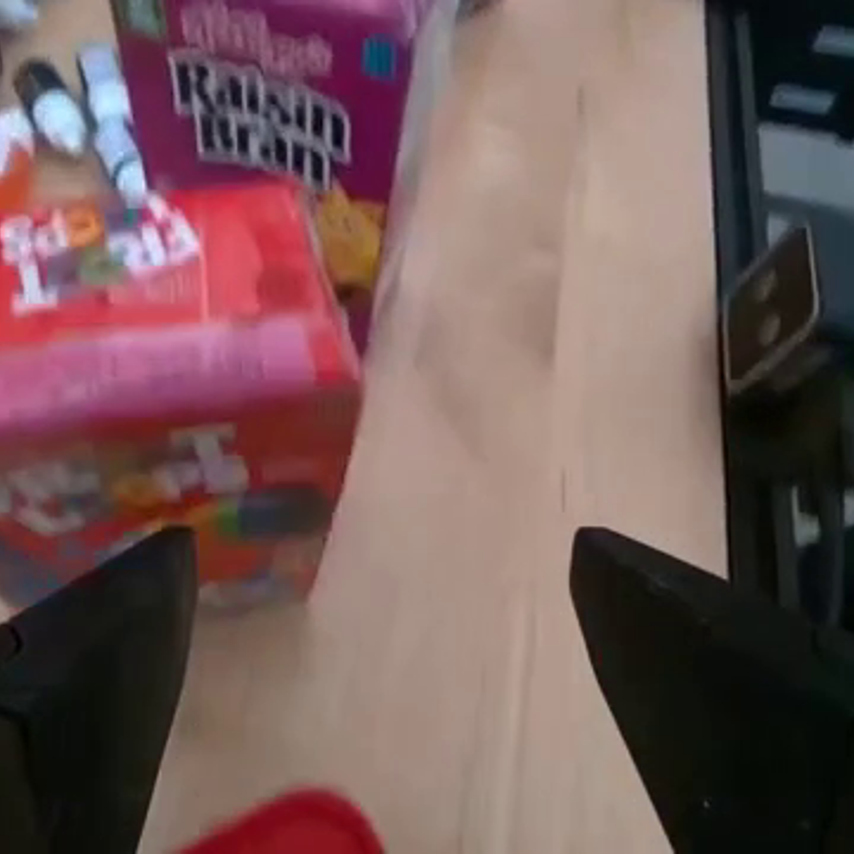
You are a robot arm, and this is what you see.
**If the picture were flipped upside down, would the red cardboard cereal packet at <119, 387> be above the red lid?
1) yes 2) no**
2) no

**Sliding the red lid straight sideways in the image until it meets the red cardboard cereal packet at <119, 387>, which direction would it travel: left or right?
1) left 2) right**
1) left

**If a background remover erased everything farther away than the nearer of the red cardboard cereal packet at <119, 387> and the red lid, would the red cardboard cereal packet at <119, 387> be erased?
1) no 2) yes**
1) no

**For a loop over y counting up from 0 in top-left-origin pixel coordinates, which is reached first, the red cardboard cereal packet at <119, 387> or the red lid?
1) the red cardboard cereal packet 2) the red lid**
1) the red cardboard cereal packet

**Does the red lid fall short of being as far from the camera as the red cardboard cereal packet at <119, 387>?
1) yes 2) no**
2) no

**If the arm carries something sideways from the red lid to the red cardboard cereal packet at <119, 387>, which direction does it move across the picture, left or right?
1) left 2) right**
1) left

